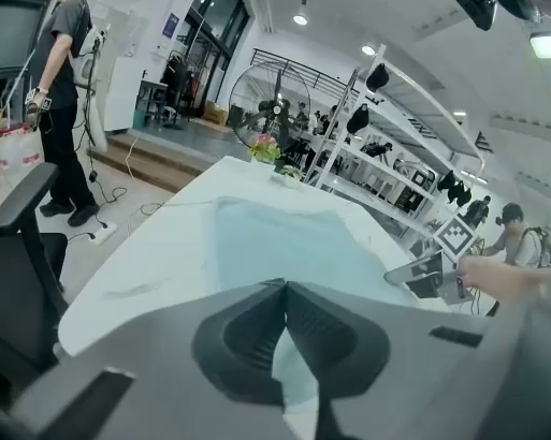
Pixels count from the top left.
**I'd like to know how much farther the surface at (172, 162) is than the white marble-look table seen at (156, 246) from where the camera is. A rough figure will do. Tell me briefly.**
Roughly 1475mm farther from the camera.

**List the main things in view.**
Table, cloth, fan, flowers, shelving, chair, people, gripper

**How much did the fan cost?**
The photo can't tell me what the fan cost.

**camera to the big pedestal fan seen at (263, 105) distance pls
A rough figure will do. Tell me briefly.**
Approximately 1160mm.

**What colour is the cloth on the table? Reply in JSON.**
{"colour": "light blue"}

